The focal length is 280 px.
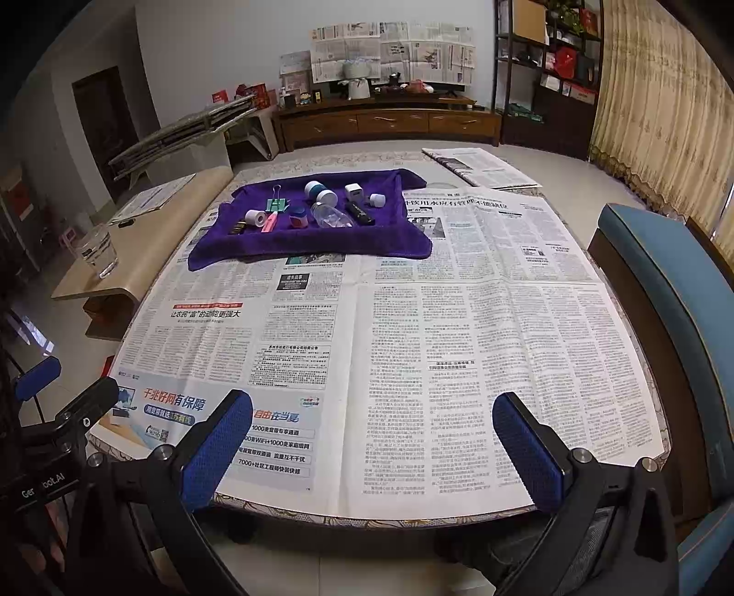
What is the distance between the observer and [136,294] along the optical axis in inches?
14.53

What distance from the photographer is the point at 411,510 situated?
192mm

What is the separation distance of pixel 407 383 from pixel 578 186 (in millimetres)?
2128

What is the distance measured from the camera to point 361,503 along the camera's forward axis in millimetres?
199

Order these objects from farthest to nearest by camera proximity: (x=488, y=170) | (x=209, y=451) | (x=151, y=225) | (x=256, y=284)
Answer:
(x=488, y=170), (x=151, y=225), (x=256, y=284), (x=209, y=451)

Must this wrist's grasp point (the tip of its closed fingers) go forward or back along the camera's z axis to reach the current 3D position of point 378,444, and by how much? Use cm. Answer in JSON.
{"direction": "forward", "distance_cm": 10.3}

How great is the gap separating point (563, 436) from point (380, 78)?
2436 millimetres

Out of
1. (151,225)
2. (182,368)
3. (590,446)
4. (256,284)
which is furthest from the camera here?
(151,225)

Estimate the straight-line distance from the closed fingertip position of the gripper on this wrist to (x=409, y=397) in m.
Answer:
0.142

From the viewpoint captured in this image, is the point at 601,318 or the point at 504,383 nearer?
the point at 504,383

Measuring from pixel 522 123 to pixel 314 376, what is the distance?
2.613 m

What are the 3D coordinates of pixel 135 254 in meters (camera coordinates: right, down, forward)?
(-0.470, -0.117, 0.406)

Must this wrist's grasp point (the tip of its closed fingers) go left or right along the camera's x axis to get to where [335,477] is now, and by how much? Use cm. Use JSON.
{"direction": "left", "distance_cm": 3.3}

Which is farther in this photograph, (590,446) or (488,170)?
(488,170)

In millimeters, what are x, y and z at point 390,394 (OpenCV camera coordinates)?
(17, 78, 262)

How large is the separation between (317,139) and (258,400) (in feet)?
7.471

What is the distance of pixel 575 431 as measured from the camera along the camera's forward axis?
21.2 cm

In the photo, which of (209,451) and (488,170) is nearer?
(209,451)

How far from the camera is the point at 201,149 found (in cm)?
120.1

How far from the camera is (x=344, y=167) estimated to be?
2.048ft

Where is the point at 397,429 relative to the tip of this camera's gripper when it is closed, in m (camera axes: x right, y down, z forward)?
(0.021, 0.069, 0.111)

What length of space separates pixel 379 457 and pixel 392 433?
25 millimetres

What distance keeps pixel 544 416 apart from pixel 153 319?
1.763 ft

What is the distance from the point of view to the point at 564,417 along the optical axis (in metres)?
0.224

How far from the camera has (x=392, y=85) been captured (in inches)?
65.62

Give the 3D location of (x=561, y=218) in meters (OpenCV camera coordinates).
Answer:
(0.376, -0.188, 0.449)

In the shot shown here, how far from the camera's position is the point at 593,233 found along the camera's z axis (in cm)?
112.5
